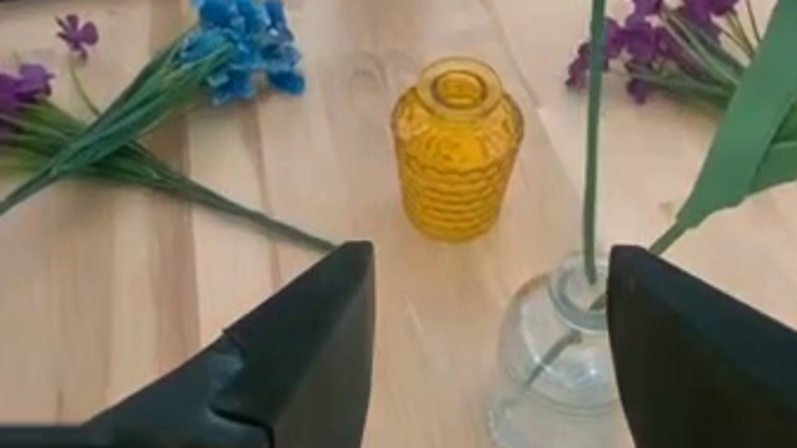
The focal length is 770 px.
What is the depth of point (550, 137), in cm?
51.4
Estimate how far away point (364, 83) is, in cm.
54.7
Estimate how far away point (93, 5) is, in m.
0.60
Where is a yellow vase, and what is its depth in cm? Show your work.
Position in the image: (456, 147)
Edge pixels: (394, 150), (519, 150)
Size in the image = 519 − 394 = 125 px
Actual size ≈ 6.8 cm
Distance from the camera = focal length × actual size / size in the image = 770 × 6.8 / 125 = 41.9 cm
